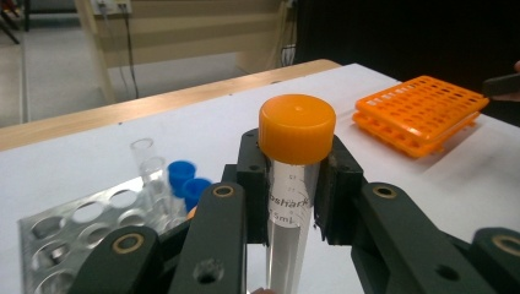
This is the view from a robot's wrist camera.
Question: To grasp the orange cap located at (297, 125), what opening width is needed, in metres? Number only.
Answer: 0.023

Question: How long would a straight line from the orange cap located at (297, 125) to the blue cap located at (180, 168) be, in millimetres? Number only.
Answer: 98

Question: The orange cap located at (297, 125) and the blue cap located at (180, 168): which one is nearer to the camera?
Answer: orange cap

